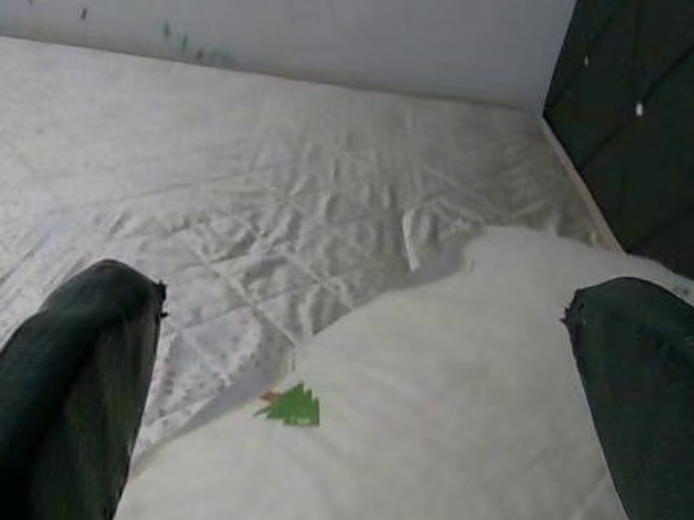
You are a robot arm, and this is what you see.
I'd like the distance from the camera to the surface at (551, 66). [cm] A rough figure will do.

133 centimeters

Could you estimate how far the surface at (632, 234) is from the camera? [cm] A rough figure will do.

91 centimeters

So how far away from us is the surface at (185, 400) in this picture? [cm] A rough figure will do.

58 centimeters

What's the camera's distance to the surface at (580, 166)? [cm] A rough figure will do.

112 centimeters

